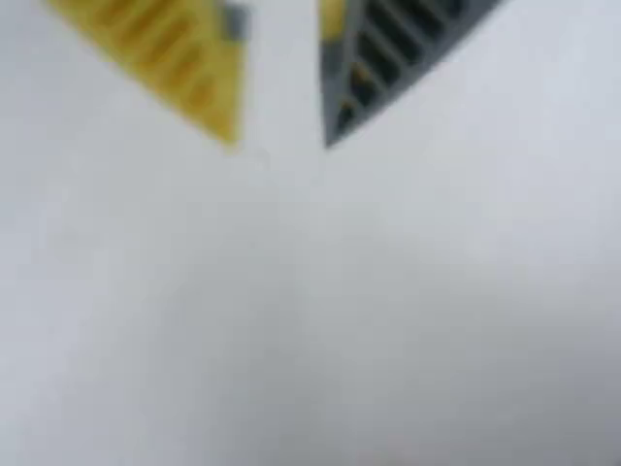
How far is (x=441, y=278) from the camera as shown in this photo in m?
0.153

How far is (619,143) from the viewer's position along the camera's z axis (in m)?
0.133

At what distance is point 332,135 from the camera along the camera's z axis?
94 millimetres

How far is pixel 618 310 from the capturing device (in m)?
0.147
